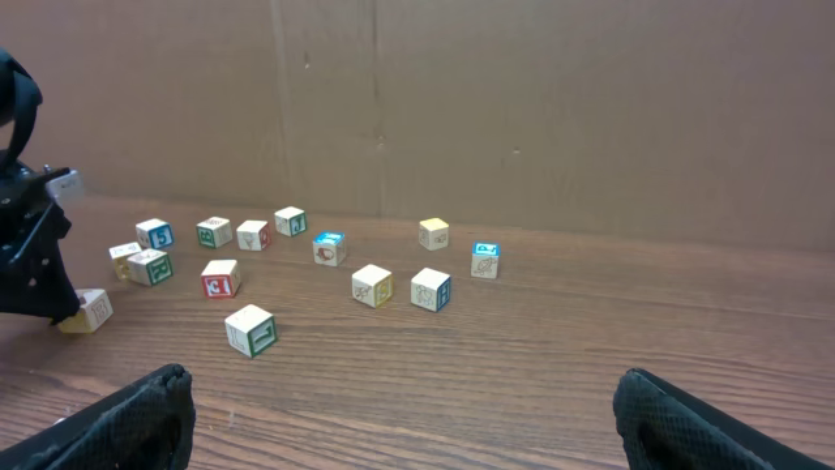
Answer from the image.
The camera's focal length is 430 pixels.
- Is the pale hammer-printed wooden cube at pixel (251, 324) on the left or right of the gripper as seen in the photo?
a. left
b. right
- a
- How far forward, along the gripper's axis, is the pale hammer-printed wooden cube at pixel (251, 324) from the tips of the jaws?
a. 12.8 cm
b. 22.7 cm
- b
